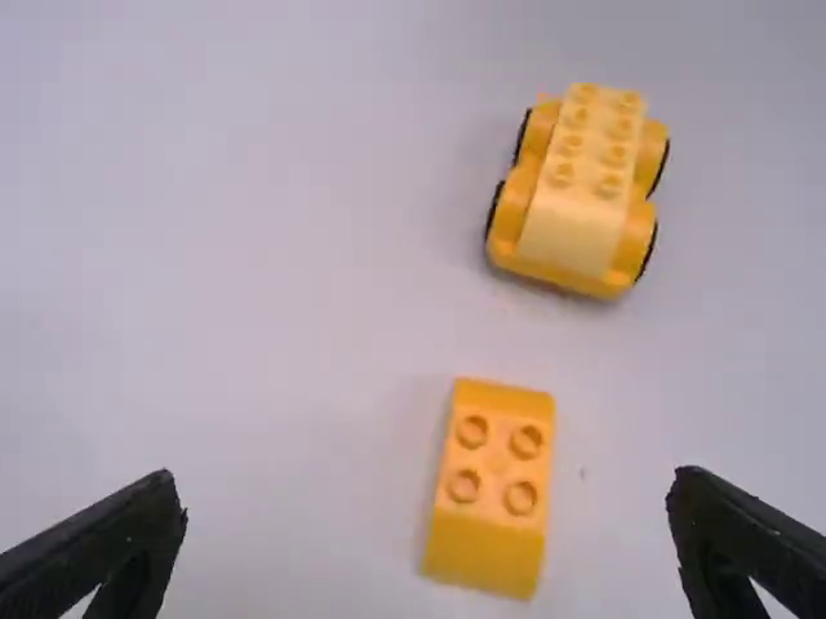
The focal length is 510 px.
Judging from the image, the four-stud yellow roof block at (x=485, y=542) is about 0.06 m long.
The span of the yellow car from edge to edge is 0.05 m.
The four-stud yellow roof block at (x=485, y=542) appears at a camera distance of 0.14 m.
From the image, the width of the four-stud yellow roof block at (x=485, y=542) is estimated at 0.03 m.
